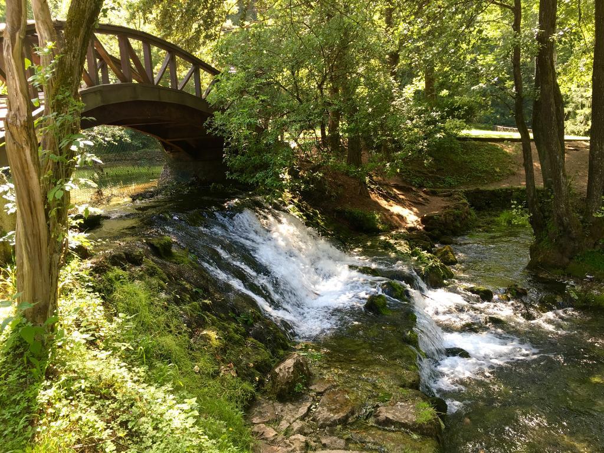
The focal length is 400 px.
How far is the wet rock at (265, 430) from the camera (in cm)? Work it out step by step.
Edge pixels: (252, 427), (276, 436)
Physical size ≈ 28.3 cm
Apparent size = √((276 − 252)² + (436 − 427)²) = 26 px
Depth = focal length × physical size ÷ apparent size = 400 × 28.3 ÷ 26 = 435.4 cm
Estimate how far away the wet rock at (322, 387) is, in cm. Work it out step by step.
Edge pixels: (311, 393), (328, 380)
Physical size ≈ 28.5 cm
Apparent size = √((328 − 311)² + (393 − 380)²) = 21 px
Depth = focal length × physical size ÷ apparent size = 400 × 28.5 ÷ 21 = 542.9 cm
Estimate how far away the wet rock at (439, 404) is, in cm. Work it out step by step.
Edge pixels: (433, 396), (445, 414)
Physical size ≈ 27.8 cm
Apparent size = √((445 − 433)² + (414 − 396)²) = 22 px
Depth = focal length × physical size ÷ apparent size = 400 × 27.8 ÷ 22 = 505.5 cm
